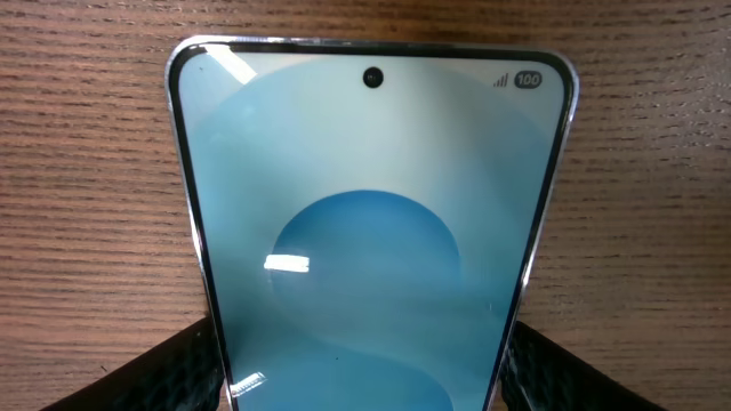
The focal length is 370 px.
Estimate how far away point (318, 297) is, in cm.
8.0
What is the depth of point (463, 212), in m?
0.07
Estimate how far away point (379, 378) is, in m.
0.09
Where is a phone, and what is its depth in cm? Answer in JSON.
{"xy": [369, 150], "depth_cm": 6.7}
